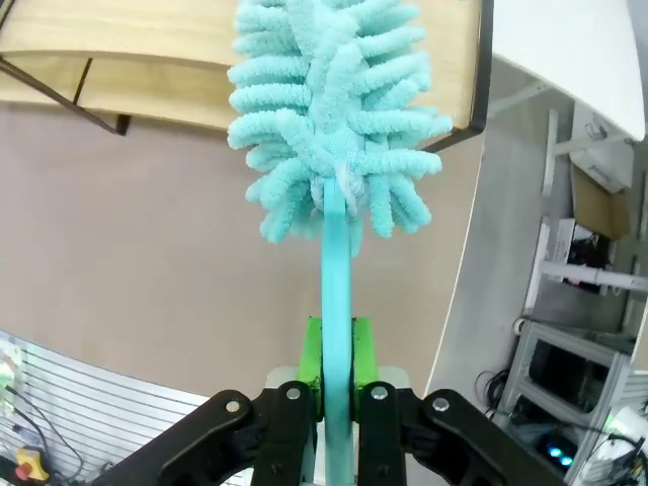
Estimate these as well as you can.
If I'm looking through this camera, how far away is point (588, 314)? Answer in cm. The camera is 160.5 cm from point (588, 314).
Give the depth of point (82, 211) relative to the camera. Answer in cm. Its depth is about 51.0 cm.
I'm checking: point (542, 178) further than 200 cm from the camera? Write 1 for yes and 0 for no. 0
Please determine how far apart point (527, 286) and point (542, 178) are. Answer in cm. About 52.5 cm apart.
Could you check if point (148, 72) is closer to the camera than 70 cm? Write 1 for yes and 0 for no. 1
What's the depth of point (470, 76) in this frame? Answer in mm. About 216 mm.
